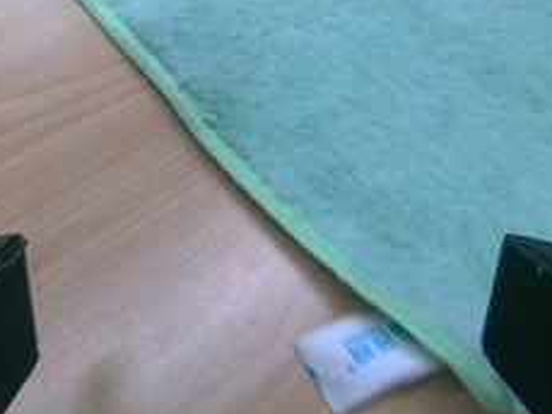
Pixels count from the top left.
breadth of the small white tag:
0.03 m
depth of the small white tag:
0.13 m
